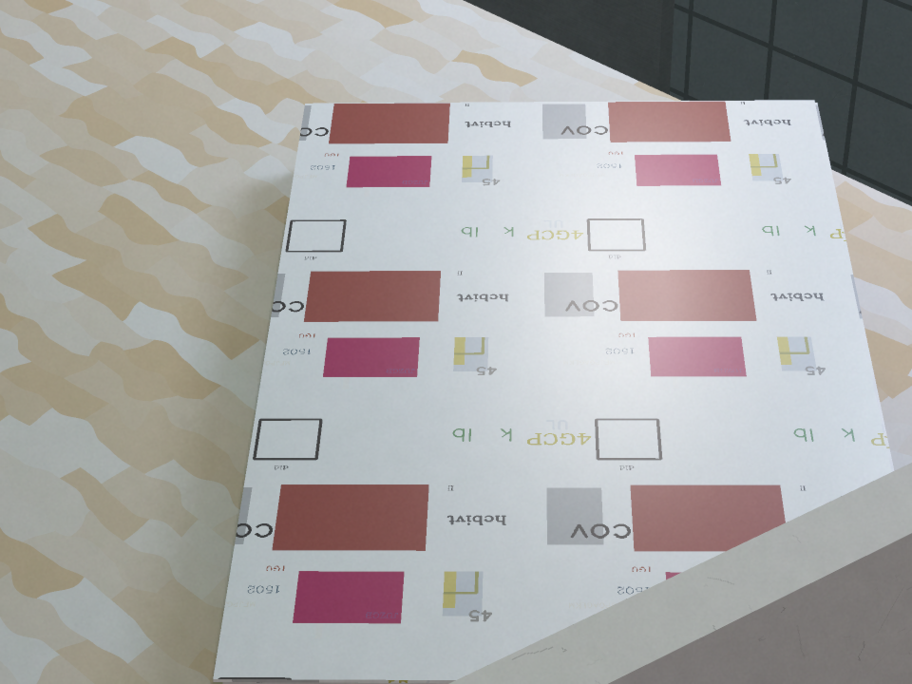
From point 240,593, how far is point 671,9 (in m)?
1.413

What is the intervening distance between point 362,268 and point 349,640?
13.6cm

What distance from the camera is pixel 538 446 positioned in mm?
481

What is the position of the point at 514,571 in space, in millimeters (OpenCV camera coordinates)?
(13, 53, 449)

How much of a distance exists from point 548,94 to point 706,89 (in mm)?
468

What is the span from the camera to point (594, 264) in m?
0.537

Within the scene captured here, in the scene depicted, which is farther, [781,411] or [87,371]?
[87,371]

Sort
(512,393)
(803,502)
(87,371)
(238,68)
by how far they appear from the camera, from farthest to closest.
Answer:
1. (238,68)
2. (87,371)
3. (512,393)
4. (803,502)

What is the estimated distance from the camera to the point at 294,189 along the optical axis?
568mm

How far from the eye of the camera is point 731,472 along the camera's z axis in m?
0.472

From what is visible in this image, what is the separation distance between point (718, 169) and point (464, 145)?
7.6cm

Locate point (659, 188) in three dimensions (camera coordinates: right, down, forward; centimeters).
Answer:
(5.9, -4.4, 56.4)

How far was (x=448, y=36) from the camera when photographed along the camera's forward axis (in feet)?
2.207

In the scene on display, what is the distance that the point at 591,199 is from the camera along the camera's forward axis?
0.560 m

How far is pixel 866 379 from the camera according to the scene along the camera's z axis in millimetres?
497

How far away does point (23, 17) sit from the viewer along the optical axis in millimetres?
690

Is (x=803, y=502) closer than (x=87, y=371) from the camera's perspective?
Yes

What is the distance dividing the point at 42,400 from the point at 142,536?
6.2 cm

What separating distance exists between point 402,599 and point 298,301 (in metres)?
0.114

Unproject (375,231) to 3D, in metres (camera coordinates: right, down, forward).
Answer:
(-0.023, -0.031, 0.551)

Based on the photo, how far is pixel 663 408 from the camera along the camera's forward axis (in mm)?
490

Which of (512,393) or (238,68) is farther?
(238,68)

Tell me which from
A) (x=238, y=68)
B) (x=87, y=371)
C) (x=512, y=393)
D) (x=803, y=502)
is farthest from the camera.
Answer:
(x=238, y=68)
